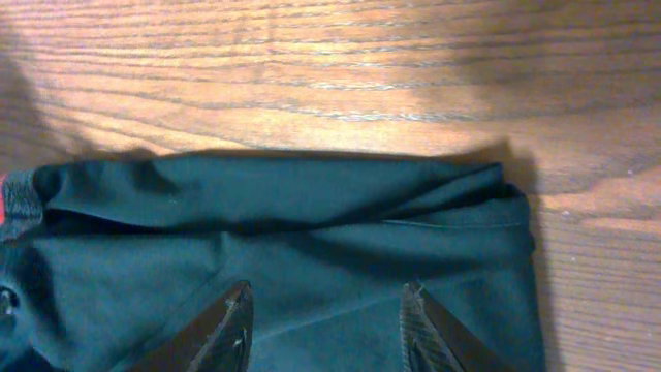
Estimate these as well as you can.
| the dark garment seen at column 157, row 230 left or right of hand | left |
| remaining stroke from the jaw tips to the dark garment (centimeters) | 13.4 |
